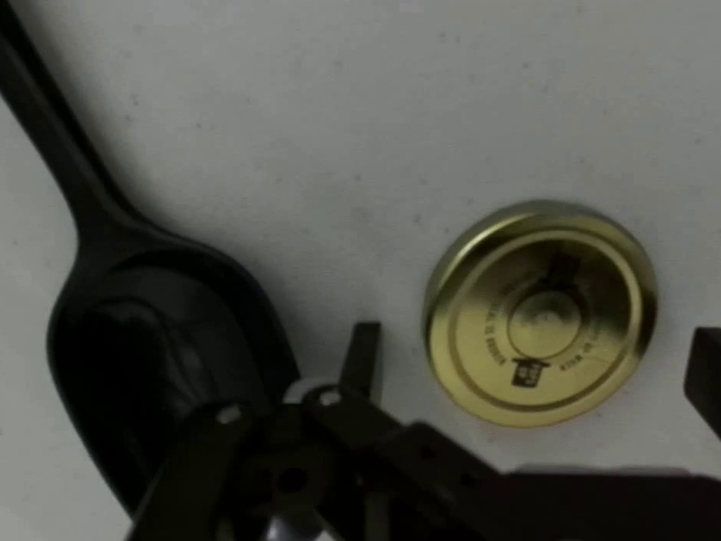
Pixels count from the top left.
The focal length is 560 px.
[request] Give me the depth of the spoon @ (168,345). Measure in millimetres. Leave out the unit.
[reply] 128
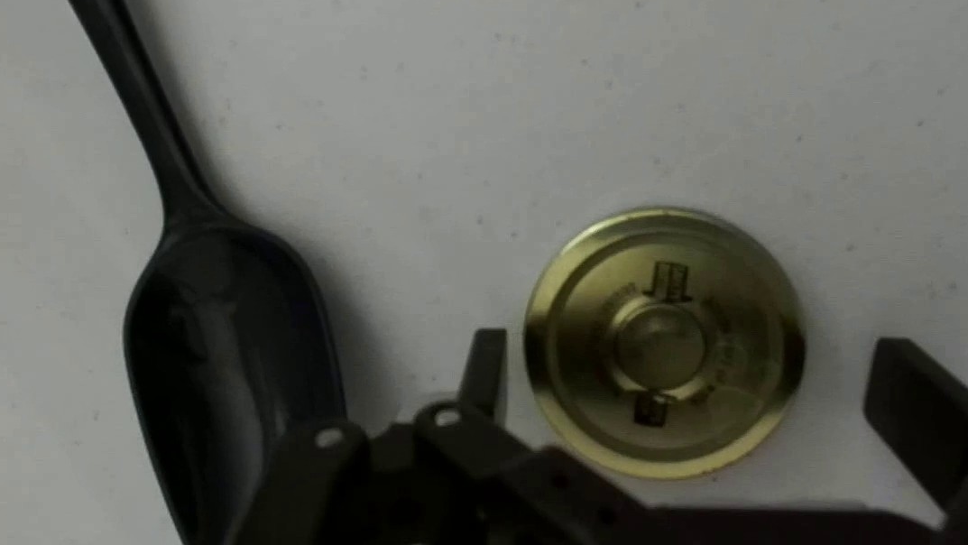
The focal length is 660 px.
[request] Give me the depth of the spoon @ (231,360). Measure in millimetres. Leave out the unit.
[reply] 153
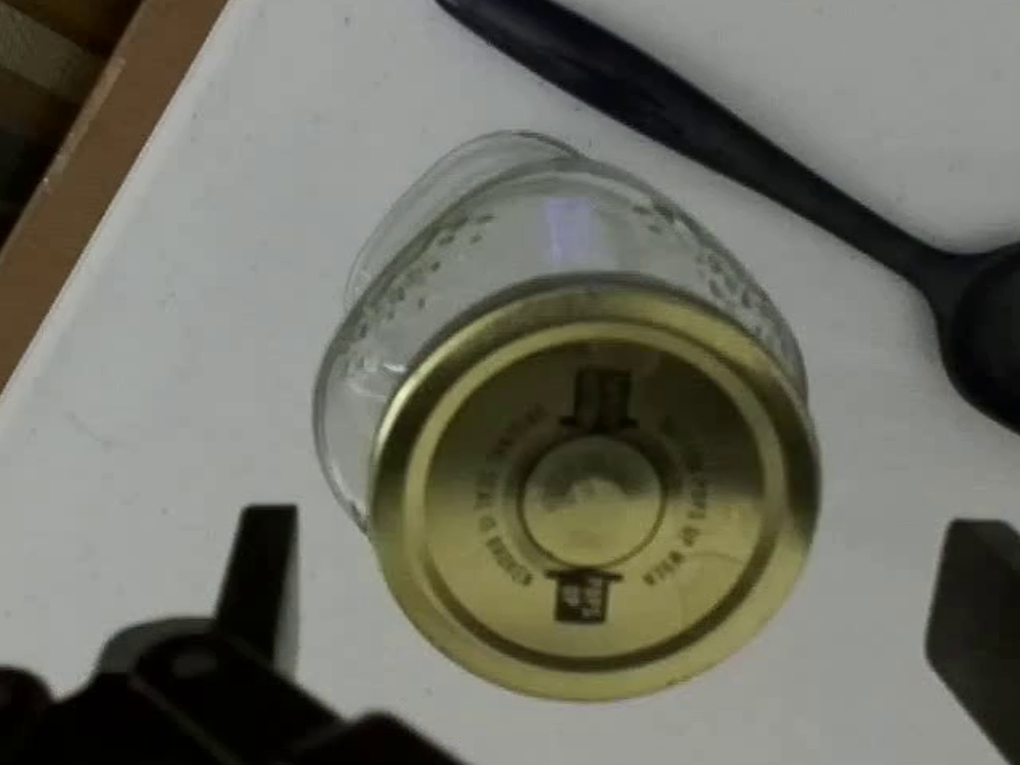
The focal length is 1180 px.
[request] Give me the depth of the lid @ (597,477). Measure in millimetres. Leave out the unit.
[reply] 159
